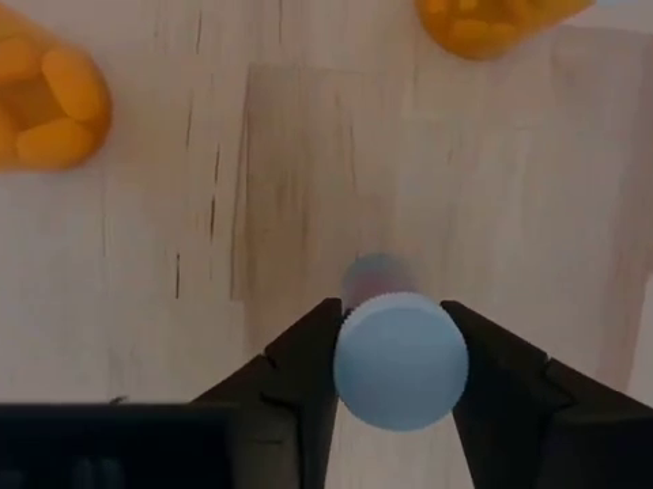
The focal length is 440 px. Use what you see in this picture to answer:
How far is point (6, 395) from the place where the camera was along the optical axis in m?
0.149

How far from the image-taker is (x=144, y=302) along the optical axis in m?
0.147

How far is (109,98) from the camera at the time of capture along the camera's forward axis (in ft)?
0.447

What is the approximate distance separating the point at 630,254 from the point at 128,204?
17.3 centimetres

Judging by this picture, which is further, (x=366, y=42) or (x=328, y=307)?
(x=366, y=42)

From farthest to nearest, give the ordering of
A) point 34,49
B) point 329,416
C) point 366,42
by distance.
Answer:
point 366,42 → point 34,49 → point 329,416

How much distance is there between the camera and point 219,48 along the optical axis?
137 millimetres

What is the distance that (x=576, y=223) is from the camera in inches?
5.85

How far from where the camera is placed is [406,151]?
143 mm

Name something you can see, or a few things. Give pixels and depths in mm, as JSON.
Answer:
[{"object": "pale cap", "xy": [399, 363], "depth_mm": 80}]

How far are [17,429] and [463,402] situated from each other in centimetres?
7.4

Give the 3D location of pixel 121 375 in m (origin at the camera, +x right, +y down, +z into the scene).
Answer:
(-0.067, 0.044, 0.150)

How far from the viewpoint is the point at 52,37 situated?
130 millimetres

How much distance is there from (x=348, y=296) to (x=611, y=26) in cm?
12.6

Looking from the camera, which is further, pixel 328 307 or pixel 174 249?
pixel 174 249

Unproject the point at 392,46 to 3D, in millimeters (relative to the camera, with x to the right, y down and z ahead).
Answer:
(21, -63, 139)

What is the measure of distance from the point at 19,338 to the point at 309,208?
0.333 ft

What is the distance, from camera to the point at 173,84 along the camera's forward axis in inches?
5.44
